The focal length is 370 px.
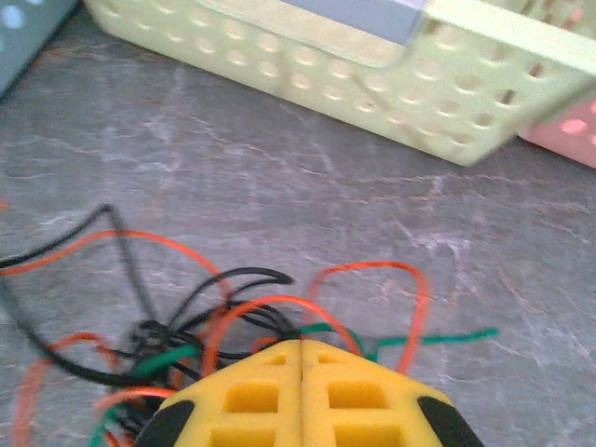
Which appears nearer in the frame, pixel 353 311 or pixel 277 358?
pixel 277 358

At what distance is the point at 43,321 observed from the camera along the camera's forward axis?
0.458 ft

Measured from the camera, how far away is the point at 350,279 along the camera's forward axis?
0.156m

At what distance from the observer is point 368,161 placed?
173mm

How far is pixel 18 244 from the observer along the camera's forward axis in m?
0.147

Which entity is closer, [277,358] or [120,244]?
[277,358]

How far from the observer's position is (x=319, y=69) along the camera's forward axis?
14.2 cm

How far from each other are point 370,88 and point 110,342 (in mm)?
141

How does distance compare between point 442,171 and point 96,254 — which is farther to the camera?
point 442,171

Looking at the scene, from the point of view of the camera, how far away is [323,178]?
0.553 feet

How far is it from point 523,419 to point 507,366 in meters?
0.020

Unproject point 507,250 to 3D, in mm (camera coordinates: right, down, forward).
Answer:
(95, 14, 167)

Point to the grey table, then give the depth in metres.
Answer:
(280,168), 0.168 metres

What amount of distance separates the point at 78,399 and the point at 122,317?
32 mm

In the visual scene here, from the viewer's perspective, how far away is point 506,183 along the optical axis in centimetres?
17.7

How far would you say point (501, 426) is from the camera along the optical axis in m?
0.144

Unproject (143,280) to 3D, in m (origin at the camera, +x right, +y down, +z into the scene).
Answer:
(-0.064, 0.025, 0.148)

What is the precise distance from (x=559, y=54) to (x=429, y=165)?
0.275 ft
